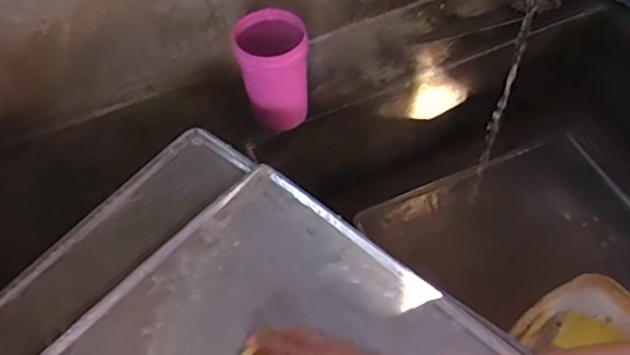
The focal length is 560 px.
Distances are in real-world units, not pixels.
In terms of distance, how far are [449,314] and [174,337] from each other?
9.96 inches

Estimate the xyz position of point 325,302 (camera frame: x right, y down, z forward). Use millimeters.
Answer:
(11, 118, 522)

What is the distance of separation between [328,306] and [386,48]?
18.27 inches

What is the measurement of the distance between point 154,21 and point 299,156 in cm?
25.6

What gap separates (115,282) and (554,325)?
442 mm

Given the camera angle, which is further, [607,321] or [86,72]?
[86,72]

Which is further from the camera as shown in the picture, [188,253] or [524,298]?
[524,298]

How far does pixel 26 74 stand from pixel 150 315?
367 millimetres

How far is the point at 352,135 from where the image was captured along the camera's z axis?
845mm

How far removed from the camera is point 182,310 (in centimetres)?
53.1

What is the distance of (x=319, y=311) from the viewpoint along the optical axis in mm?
518

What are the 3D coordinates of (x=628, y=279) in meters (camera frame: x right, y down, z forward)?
(0.493, 0.161, 0.846)

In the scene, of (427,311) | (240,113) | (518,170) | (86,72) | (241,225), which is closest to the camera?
(427,311)

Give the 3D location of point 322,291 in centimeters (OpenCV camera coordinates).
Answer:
(0.8, 10.8, 52.6)

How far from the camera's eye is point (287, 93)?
2.372 feet

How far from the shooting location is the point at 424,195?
0.937m

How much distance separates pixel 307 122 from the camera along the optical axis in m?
0.781

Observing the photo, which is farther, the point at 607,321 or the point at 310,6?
the point at 310,6

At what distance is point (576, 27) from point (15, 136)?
849 mm

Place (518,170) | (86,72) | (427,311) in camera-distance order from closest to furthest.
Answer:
(427,311) < (86,72) < (518,170)

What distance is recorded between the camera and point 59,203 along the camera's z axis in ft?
2.406

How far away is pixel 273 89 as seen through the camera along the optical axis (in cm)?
71.2

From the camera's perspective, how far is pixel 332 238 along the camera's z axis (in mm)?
554
